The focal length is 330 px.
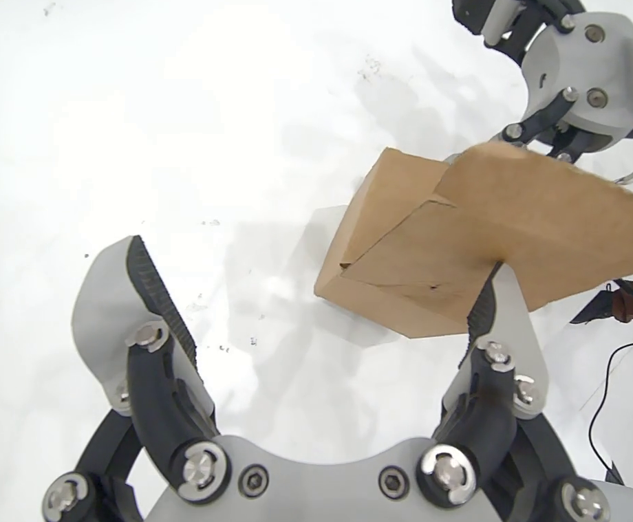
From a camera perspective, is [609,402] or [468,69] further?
[609,402]

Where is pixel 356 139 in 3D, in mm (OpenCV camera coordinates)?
(34, -101, 271)

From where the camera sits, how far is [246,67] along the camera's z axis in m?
0.26

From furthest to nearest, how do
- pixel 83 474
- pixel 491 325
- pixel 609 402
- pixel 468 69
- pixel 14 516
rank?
pixel 609 402 > pixel 468 69 > pixel 14 516 > pixel 491 325 > pixel 83 474

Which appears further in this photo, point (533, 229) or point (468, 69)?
point (468, 69)

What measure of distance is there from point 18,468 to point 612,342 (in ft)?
4.79

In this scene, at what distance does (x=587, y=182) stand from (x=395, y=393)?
208mm

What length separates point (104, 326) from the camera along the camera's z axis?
0.291 feet

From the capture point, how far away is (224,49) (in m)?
0.26

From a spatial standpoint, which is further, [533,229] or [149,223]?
[149,223]

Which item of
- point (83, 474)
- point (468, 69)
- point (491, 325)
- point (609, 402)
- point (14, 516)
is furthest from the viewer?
point (609, 402)

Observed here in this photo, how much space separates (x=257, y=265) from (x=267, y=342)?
0.186ft

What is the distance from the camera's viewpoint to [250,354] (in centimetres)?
23.9

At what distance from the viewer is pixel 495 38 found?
0.21 metres

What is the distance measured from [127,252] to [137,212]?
0.16 metres

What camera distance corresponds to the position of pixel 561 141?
7.15 inches

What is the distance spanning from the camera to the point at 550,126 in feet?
0.58

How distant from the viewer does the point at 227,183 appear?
0.821 ft

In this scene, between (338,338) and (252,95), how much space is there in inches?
8.02

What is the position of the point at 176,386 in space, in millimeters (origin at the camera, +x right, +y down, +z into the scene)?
(-34, 31, 80)

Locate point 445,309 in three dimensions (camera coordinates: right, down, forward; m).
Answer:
(0.067, 0.025, 0.171)

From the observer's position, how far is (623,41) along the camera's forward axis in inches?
6.37

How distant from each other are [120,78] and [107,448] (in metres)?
0.27
